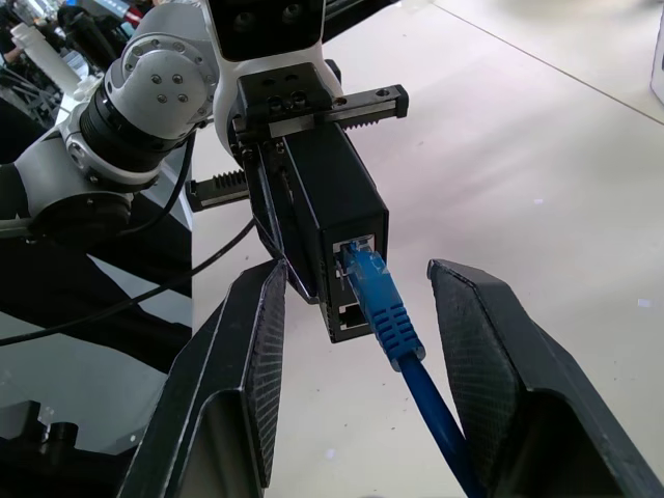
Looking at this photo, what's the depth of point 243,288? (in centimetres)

Looks like 7.9 cm.

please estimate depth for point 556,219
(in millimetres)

About 265 mm from the camera.

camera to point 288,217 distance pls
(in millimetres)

Roughly 137 mm from the viewpoint.

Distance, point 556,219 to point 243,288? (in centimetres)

About 25.2 cm, straight-line.

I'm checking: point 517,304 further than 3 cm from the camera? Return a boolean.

True

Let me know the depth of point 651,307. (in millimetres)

Roughly 208 mm from the viewpoint.

